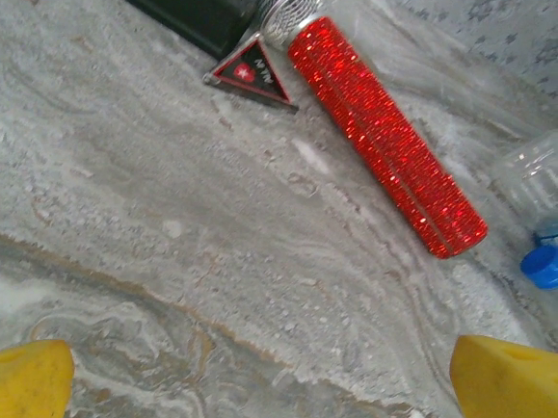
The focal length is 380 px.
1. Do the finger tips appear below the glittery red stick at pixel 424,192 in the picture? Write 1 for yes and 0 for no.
1
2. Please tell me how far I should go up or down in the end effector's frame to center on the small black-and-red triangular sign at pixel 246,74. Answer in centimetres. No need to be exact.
up: 5 cm
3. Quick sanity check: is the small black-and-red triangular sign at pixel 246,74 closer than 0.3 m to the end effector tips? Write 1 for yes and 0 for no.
1
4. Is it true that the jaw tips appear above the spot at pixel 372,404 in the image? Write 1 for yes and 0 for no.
1
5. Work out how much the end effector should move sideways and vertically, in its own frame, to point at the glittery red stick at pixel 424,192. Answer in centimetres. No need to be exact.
right: 11 cm, down: 2 cm
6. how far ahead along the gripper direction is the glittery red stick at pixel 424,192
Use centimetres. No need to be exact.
16 cm
